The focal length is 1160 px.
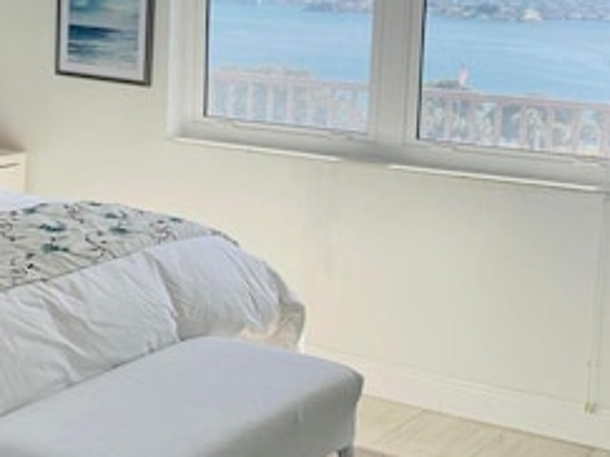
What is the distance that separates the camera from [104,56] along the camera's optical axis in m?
4.30

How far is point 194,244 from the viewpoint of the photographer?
2932mm

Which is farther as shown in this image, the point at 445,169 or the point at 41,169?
the point at 41,169

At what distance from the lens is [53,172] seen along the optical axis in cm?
453

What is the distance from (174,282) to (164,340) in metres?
0.17

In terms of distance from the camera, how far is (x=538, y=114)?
365 centimetres

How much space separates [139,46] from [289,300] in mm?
1489

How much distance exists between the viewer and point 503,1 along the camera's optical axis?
367cm

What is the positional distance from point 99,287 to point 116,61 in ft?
6.22

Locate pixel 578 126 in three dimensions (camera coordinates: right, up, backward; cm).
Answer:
(84, 31, -360)

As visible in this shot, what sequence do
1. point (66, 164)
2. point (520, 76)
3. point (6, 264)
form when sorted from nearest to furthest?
point (6, 264)
point (520, 76)
point (66, 164)

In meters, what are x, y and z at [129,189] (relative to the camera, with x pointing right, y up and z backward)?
(-0.67, 0.15, -4.37)

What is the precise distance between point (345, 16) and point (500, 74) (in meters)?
0.58

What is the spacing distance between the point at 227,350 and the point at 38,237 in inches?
21.1

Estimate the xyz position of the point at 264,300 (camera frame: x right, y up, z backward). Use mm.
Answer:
(-106, -185, -3024)

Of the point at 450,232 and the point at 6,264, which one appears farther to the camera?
the point at 450,232

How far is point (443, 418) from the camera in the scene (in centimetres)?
380

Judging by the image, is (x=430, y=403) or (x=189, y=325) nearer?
(x=189, y=325)

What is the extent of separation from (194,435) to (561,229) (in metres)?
1.74

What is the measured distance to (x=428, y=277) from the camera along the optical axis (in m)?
3.80

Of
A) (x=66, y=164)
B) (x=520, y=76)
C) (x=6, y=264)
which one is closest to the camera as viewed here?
(x=6, y=264)

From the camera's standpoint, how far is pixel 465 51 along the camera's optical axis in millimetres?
3731

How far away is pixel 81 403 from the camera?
2249mm
